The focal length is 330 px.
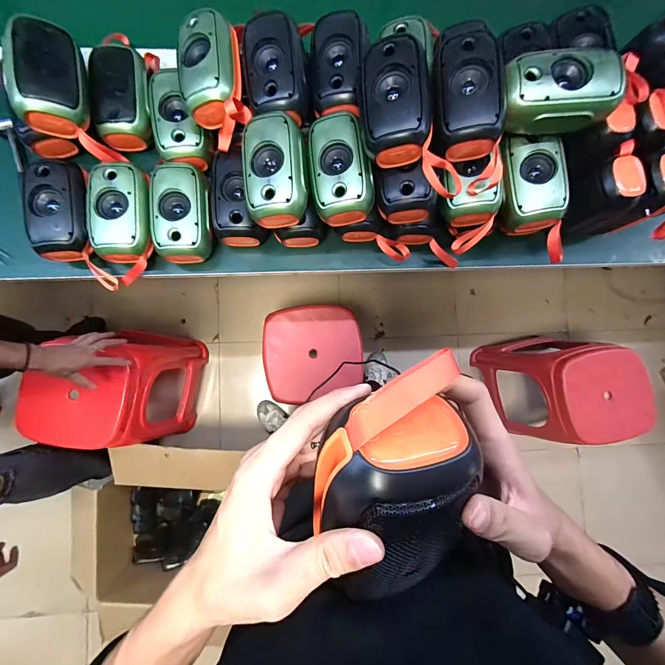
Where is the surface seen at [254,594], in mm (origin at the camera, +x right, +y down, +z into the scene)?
(-39, 130, 162)

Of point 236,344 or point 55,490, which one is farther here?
point 236,344

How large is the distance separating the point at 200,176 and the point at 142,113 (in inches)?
5.70

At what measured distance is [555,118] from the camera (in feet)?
1.525

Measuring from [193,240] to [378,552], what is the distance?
1.735 feet

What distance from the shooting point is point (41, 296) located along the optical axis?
1255 millimetres

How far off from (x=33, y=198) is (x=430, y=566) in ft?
2.378

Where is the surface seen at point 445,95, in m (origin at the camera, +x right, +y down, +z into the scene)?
(0.157, -0.329, 0.454)

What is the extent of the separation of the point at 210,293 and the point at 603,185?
1241 mm

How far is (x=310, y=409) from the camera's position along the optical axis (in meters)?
0.194

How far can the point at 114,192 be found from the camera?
0.536m

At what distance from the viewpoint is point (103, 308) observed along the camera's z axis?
136.1cm

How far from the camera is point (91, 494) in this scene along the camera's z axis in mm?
1042

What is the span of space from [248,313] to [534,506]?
4.180ft

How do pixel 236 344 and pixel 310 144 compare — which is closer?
pixel 310 144

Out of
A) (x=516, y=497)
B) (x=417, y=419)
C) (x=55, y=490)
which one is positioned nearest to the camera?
(x=417, y=419)

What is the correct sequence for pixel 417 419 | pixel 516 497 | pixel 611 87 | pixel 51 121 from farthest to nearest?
pixel 51 121 > pixel 611 87 > pixel 516 497 > pixel 417 419

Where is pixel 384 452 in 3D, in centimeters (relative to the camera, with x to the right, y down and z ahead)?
(2.6, 6.1, 16.8)

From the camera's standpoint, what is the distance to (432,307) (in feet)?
4.926

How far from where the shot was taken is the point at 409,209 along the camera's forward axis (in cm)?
52.6

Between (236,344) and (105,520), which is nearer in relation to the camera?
(105,520)

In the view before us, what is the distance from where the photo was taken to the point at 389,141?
44.7cm

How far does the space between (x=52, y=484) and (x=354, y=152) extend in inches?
43.31
